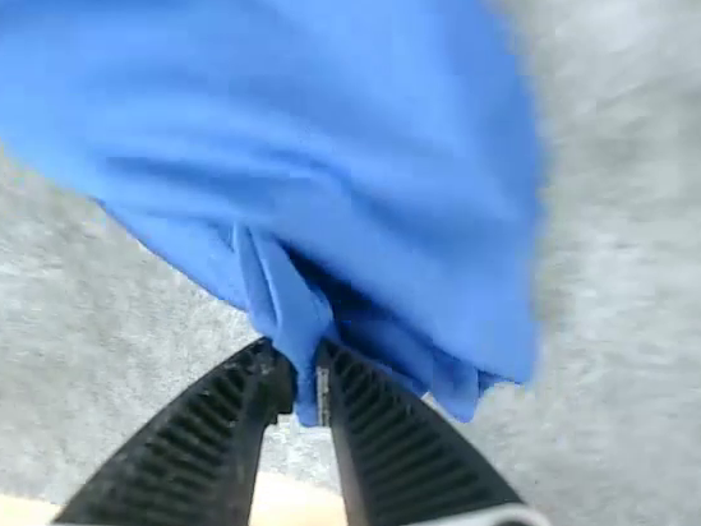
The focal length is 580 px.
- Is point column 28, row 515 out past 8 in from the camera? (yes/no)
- Yes.
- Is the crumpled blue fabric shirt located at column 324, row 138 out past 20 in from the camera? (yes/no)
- No.
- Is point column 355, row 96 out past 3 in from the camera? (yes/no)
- Yes.
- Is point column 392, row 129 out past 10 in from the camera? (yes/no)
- No.
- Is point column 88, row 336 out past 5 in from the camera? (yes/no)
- Yes.
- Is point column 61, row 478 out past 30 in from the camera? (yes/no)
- No.
